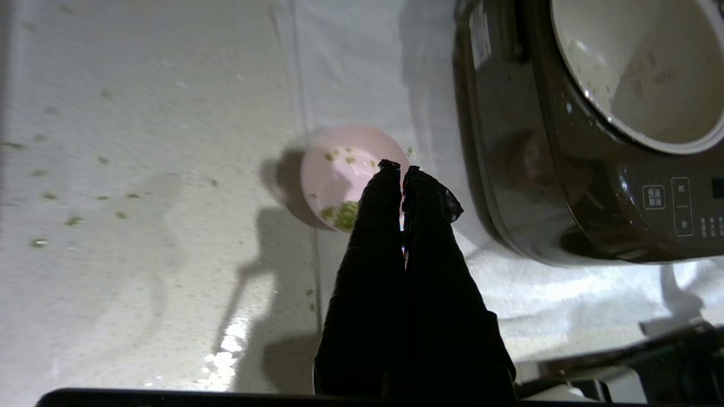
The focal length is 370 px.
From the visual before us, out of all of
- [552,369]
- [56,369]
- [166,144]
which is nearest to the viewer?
[56,369]

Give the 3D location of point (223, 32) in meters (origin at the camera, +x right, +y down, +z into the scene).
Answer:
(-0.164, -0.204, 0.423)

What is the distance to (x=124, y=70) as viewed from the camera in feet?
1.256

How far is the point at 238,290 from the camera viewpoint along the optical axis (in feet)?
1.232

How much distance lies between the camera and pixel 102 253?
1.124ft

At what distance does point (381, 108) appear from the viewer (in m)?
0.464

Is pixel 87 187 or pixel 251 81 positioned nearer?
pixel 87 187

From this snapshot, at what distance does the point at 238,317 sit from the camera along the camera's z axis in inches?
14.59

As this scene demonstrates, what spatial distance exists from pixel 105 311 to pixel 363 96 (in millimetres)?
356

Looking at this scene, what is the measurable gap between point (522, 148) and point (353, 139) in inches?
6.92

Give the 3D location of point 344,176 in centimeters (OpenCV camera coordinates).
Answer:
(-2.4, -3.7, 42.9)

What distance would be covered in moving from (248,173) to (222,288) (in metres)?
0.125

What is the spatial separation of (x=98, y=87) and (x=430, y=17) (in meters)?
0.408

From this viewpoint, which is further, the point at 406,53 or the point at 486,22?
the point at 406,53

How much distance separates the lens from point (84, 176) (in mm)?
351

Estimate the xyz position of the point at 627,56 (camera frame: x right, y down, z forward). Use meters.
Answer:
(0.328, -0.190, 0.457)

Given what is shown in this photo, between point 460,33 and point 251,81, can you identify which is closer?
point 251,81

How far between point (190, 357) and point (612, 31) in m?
0.607

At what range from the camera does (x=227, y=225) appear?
1.262 feet

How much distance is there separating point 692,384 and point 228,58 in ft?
2.162

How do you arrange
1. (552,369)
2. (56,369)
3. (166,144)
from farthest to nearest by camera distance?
(552,369) → (166,144) → (56,369)

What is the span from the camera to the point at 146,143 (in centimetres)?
37.6

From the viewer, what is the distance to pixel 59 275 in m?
0.329
